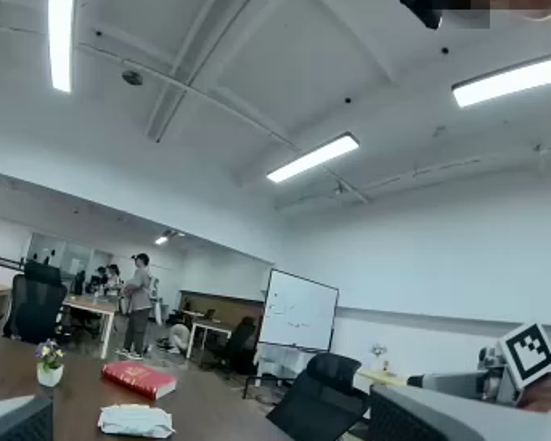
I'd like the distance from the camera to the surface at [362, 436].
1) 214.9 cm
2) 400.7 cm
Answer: 1
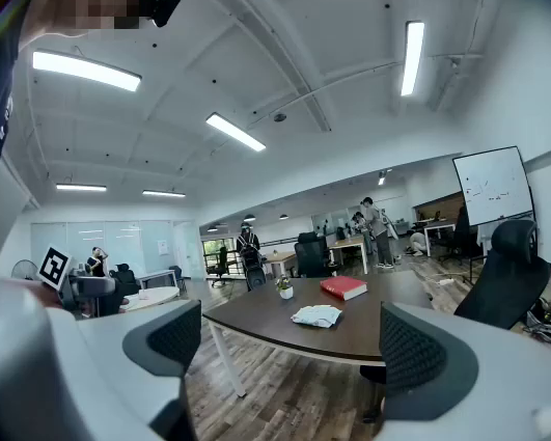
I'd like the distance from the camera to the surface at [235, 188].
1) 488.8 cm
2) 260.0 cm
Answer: 1
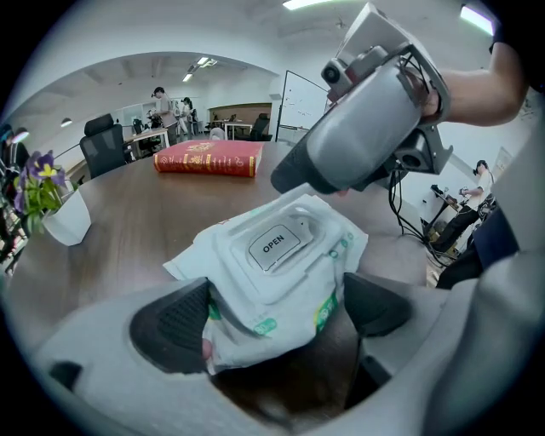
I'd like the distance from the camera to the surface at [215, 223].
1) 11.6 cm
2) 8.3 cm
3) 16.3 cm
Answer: 3
